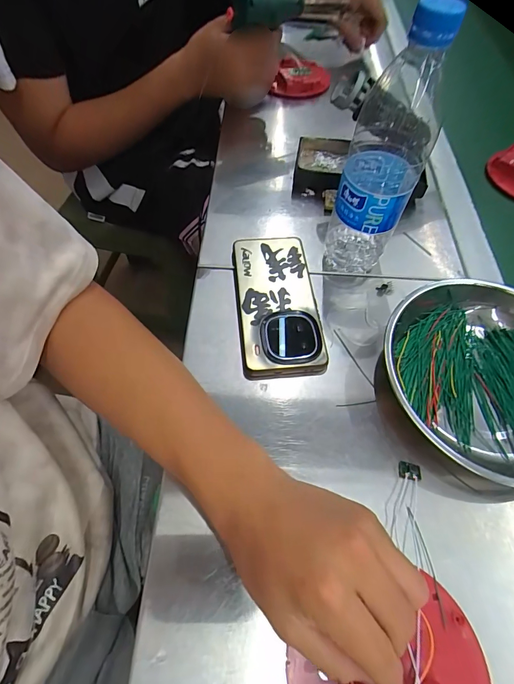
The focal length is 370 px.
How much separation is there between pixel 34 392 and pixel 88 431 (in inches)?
3.47

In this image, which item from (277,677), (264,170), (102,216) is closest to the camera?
(277,677)

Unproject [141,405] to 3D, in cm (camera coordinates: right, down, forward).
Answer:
(-8.8, 4.8, 28.2)

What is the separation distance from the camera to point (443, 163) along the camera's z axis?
20.17 inches

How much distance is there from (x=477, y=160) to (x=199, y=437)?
1.936 ft

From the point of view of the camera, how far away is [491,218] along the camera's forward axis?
0.631 metres

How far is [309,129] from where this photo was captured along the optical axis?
60.6 cm

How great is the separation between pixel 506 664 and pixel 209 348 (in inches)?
19.41

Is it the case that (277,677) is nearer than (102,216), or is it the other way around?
(277,677)

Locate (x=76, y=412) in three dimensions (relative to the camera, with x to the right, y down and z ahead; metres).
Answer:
(-0.207, 0.080, 0.424)

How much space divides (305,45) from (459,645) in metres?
0.963

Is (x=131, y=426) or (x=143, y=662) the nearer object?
(x=131, y=426)

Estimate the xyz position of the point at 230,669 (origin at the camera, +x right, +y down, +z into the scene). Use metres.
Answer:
(-0.033, 0.412, 0.474)

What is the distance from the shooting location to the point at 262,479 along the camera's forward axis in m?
0.248

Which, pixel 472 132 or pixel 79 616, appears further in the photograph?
pixel 472 132

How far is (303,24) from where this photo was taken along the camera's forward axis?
2.230 feet

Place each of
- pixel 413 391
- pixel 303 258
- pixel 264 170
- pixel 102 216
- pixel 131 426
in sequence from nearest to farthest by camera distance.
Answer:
pixel 131 426, pixel 413 391, pixel 303 258, pixel 264 170, pixel 102 216

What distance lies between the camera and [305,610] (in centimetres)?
19.4

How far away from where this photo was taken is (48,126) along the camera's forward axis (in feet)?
1.938

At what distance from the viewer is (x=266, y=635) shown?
49.5cm

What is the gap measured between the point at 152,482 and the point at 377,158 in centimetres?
40.4

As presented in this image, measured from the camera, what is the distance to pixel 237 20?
484 mm

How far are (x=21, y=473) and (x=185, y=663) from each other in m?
0.368
